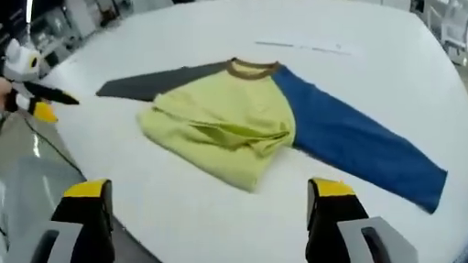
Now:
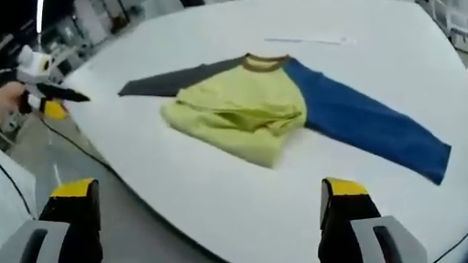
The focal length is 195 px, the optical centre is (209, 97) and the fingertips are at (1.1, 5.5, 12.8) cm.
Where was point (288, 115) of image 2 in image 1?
[274, 135]
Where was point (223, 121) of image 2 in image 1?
[201, 135]
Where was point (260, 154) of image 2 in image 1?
[241, 176]
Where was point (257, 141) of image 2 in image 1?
[239, 162]
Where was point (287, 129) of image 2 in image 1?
[273, 150]
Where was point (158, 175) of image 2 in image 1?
[130, 191]
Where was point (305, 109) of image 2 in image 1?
[294, 126]
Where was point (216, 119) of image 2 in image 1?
[194, 133]
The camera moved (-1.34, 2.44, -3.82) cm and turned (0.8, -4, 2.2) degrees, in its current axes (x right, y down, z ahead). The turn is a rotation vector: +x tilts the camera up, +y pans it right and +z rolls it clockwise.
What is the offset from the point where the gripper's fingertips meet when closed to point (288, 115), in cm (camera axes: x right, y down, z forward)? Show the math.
Match in image 1: (274, 135)
Lens distortion: small
With the camera's turn undone = (274, 135) rotated by (-0.8, 4, -2.2) degrees = (291, 136)
Parallax in y = 136 - 115 = 21 px
Pixels from centre = 136 - 97 = 39 px
Depth = (focal length · move down - pixels from centre · move ahead) / parallax = (195 · 2.44 - 39 · (-3.82)) / 21 = (475.8 - (-148.98)) / 21 = 624.78 / 21 = 29.8 cm
Right of the camera ≈ 12.8 cm
Down from the camera ≈ 3.0 cm
Offset = (right, down, depth) - fingertips = (12.8, 3.0, 29.8) - (1.1, 5.5, 12.8) = (11.7, -2.5, 17.0) cm
Would closing now pinch that exact spot? no
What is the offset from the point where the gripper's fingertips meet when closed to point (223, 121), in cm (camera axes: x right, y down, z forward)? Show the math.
Match in image 1: (201, 135)
Lens distortion: small
With the camera's turn undone = (201, 135) rotated by (-0.8, 4, -2.2) degrees = (216, 138)
Parallax in y = 138 - 121 = 17 px
Pixels from centre = 138 - 97 = 41 px
Depth = (focal length · move down - pixels from centre · move ahead) / parallax = (195 · 2.44 - 41 · (-3.82)) / 17 = (475.8 - (-156.62)) / 17 = 632.42 / 17 = 37.2 cm
Right of the camera = (x - centre x) · depth / focal length = (223 - 209) · 37.2 / 195 = 2.7 cm
Down from the camera = (y - centre y) · depth / focal length = (121 - 97) · 37.2 / 195 = 4.6 cm
Offset = (right, down, depth) - fingertips = (2.7, 4.6, 37.2) - (1.1, 5.5, 12.8) = (1.6, -0.9, 24.4) cm
Would closing now pinch that exact spot? no
